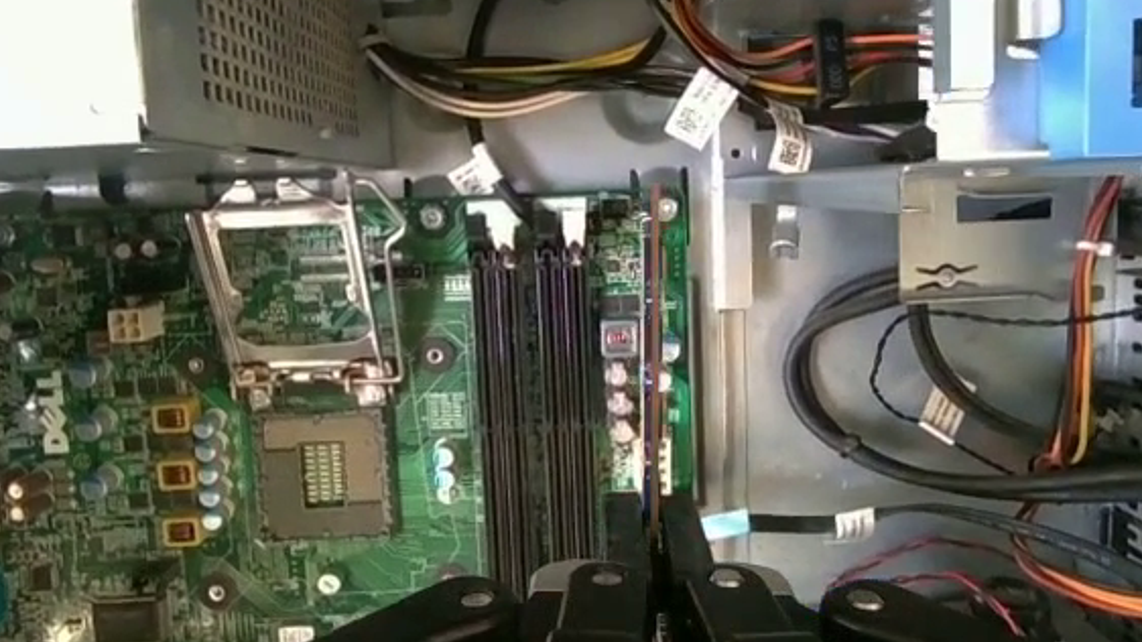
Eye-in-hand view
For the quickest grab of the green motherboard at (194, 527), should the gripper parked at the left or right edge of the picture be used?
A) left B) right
A) left
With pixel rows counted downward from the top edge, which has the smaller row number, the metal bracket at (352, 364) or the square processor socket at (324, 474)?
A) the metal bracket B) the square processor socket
A) the metal bracket
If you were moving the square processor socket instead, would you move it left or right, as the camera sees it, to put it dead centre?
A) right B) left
A) right
